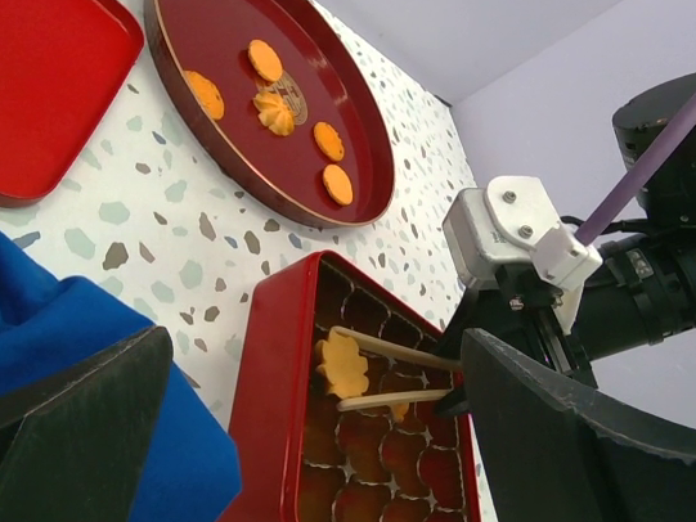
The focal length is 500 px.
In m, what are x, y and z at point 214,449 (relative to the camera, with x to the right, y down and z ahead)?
(-0.049, 0.069, 0.184)

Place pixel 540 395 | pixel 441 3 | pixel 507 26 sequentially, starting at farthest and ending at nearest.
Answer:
pixel 507 26, pixel 441 3, pixel 540 395

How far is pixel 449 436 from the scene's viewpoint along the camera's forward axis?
38.5 cm

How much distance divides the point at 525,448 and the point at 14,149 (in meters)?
0.273

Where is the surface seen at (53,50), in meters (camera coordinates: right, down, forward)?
(-0.176, -0.125, 0.292)

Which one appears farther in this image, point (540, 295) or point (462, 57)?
point (462, 57)

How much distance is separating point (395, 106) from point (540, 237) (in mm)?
552

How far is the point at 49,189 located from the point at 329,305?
0.180 metres

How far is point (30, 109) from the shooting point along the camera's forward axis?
0.267 meters

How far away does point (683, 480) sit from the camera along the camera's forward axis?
5.6 centimetres

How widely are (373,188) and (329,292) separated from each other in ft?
0.745

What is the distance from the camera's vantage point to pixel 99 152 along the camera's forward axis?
29.4 centimetres

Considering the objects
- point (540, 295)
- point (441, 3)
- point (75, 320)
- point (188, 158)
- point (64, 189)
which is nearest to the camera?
point (75, 320)

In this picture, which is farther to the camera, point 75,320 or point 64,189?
point 64,189

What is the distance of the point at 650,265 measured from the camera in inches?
9.83

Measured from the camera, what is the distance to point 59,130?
0.276m

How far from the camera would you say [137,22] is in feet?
1.130

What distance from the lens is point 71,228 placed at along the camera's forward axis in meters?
0.262

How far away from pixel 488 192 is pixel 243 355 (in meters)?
0.186

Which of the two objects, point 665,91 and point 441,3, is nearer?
point 665,91

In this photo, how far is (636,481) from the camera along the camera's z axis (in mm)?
64

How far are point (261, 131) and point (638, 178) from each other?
1.002 feet

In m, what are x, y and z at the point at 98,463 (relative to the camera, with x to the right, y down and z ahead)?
(-0.052, 0.042, 0.102)
